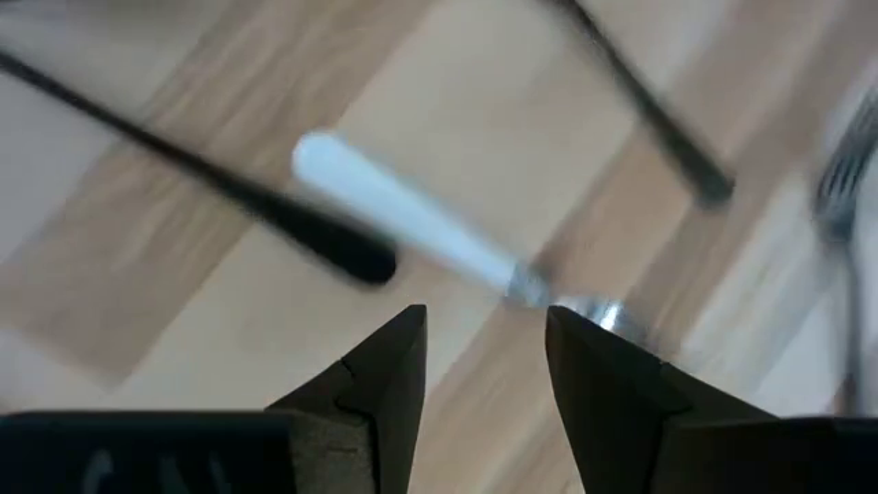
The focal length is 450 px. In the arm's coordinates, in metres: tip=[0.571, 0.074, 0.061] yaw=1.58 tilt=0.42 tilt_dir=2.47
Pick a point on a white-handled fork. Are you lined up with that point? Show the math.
White-handled fork: pixel (398, 217)
Where the gripper would land: (433, 296)
Error right in the picture ~ -0.014 m
Error up in the picture ~ 0.027 m
Picture right, in the arm's axes = (cos(yaw), sin(yaw)) = (cos(1.58), sin(1.58)) = (-0.009, 1.000)
Picture up, in the arm's axes = (-sin(yaw), cos(yaw)) = (-1.000, -0.009)
Move = error right * picture right + error up * picture up = -0.014 * (-0.009, 1.000) + 0.027 * (-1.000, -0.009) = (-0.027, -0.014) m
Target = tip + move = (0.571, 0.074) + (-0.027, -0.014) = (0.544, 0.060) m
Length of the move = sqrt((-0.027)**2 + (-0.014)**2) = 0.030 m
Lined up (within 0.02 m)? 0.030 >= 0.02, so no
